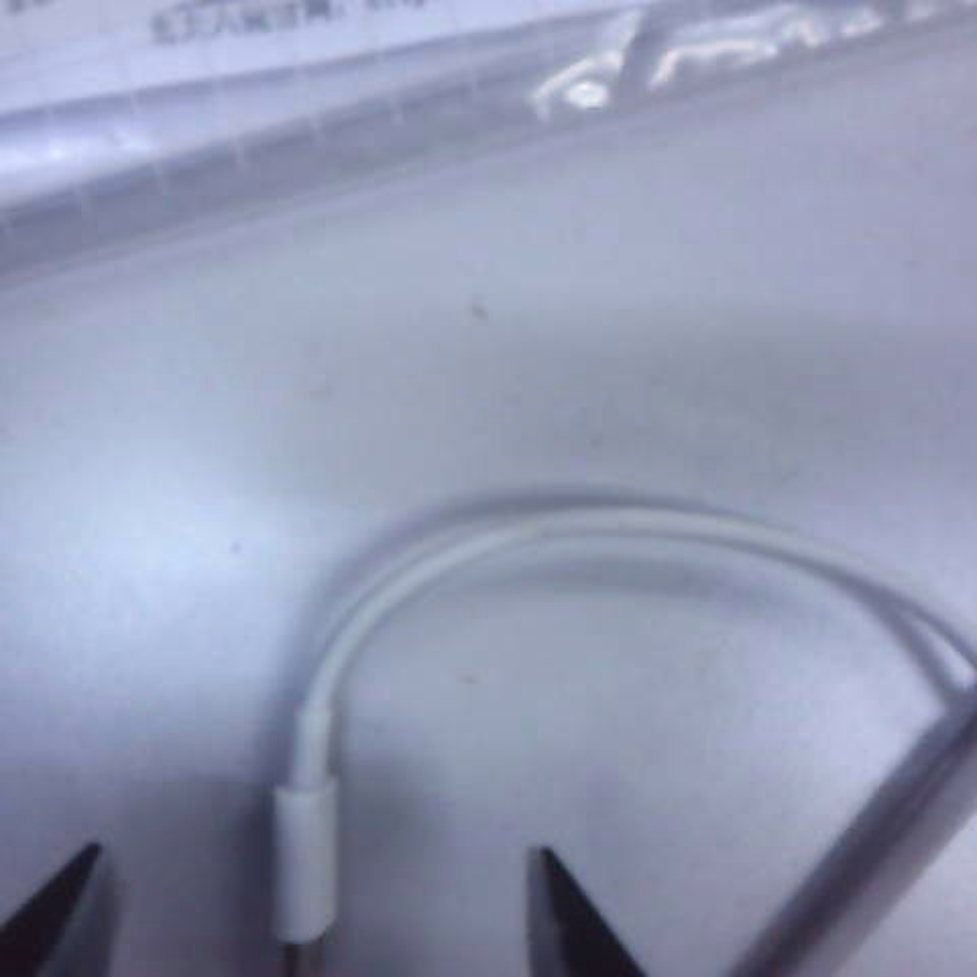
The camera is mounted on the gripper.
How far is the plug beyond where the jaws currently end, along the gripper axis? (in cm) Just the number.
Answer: 1.6
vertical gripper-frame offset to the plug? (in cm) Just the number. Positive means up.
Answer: -2.0
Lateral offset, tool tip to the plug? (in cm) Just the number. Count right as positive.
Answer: -0.4
